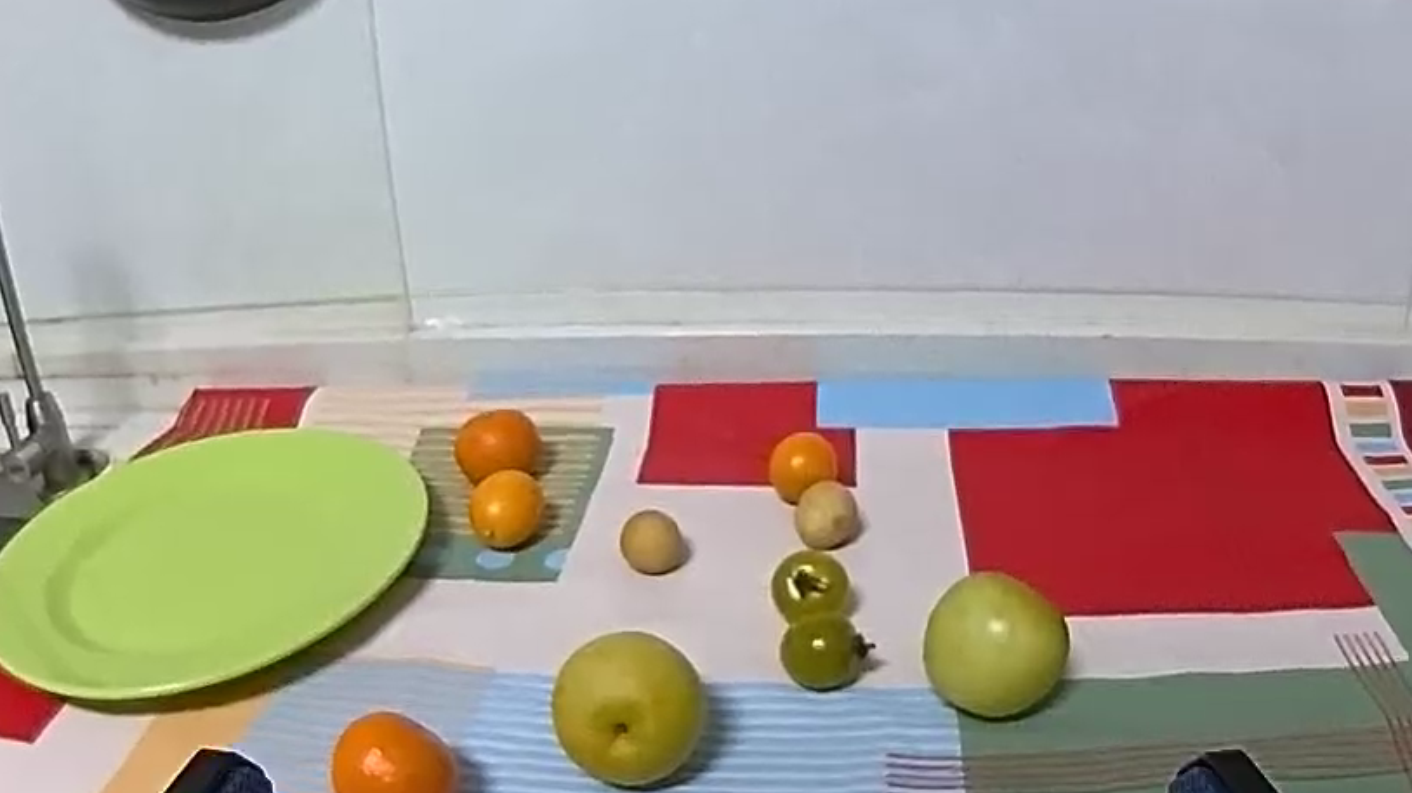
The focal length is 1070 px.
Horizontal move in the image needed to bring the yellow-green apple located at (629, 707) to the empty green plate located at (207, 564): left.
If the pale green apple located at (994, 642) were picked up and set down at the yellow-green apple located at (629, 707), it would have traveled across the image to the left.
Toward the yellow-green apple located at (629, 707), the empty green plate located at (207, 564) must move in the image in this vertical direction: down.
